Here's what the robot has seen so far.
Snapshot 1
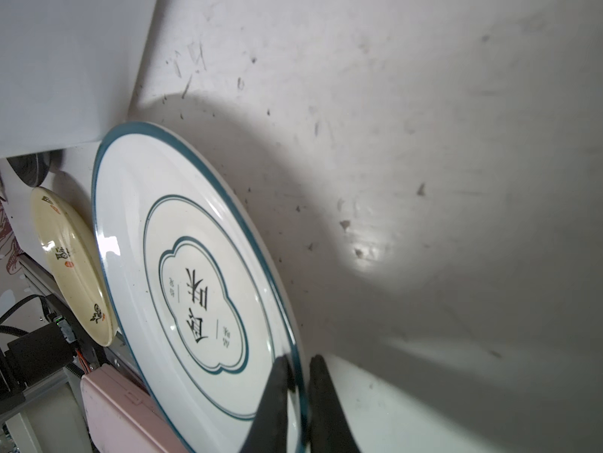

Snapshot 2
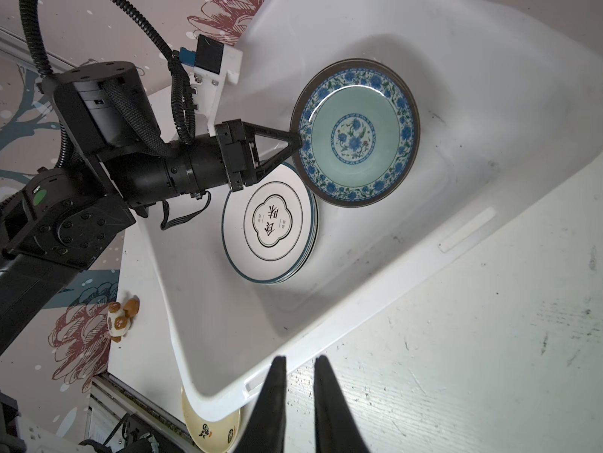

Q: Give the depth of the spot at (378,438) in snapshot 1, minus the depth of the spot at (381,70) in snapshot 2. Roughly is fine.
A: -15 cm.
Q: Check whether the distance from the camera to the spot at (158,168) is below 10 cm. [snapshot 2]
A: No.
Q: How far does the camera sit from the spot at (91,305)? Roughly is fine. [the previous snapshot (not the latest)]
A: 27 cm.
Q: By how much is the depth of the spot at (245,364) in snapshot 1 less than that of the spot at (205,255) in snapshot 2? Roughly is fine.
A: 28 cm.
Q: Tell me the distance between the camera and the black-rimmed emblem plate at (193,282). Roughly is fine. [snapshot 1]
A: 14 cm.
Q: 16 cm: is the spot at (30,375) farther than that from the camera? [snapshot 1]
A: Yes.
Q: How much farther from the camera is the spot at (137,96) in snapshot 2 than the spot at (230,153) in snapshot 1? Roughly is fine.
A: 12 cm.
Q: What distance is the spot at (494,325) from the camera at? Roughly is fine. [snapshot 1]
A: 7 cm.
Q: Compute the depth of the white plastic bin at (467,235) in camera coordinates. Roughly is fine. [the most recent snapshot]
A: 16 cm.
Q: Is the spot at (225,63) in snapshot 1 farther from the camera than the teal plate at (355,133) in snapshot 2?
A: No.
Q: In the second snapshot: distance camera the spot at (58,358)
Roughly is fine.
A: 63 cm.
